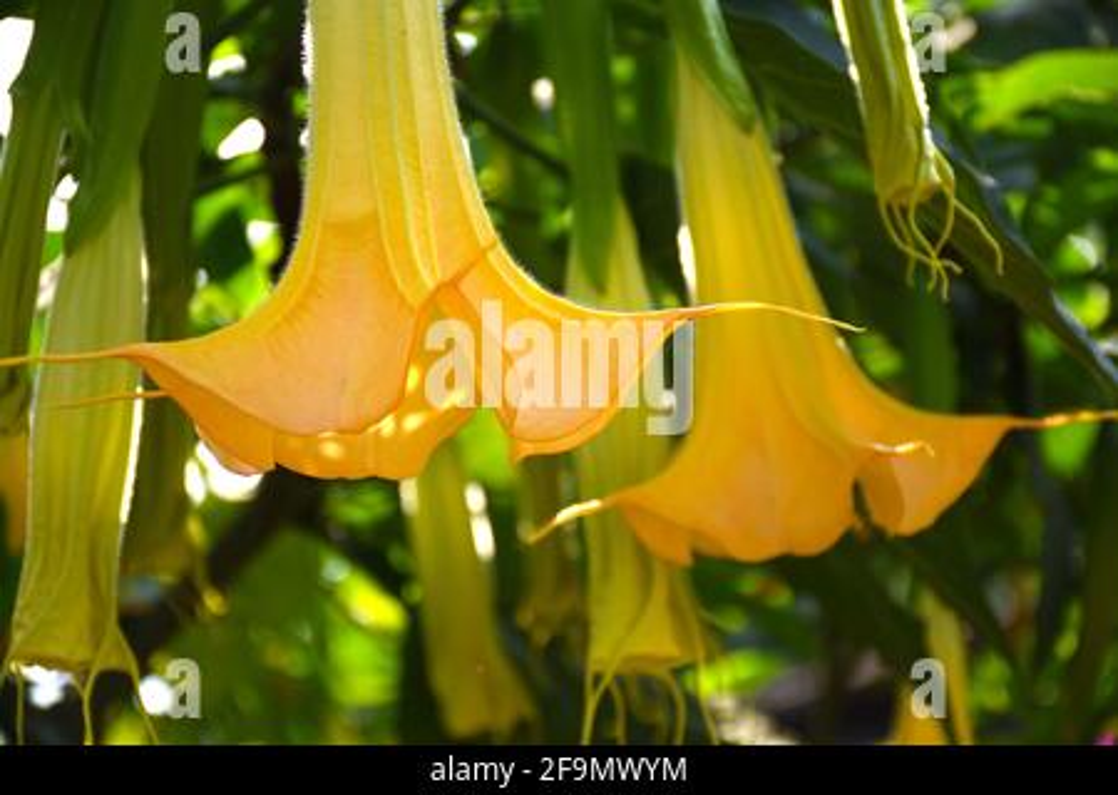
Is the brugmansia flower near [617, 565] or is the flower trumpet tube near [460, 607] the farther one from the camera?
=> The flower trumpet tube
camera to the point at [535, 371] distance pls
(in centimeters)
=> 77.3 centimeters
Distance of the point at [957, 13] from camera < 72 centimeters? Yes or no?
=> No
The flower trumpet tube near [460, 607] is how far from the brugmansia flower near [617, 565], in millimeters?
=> 165 millimeters
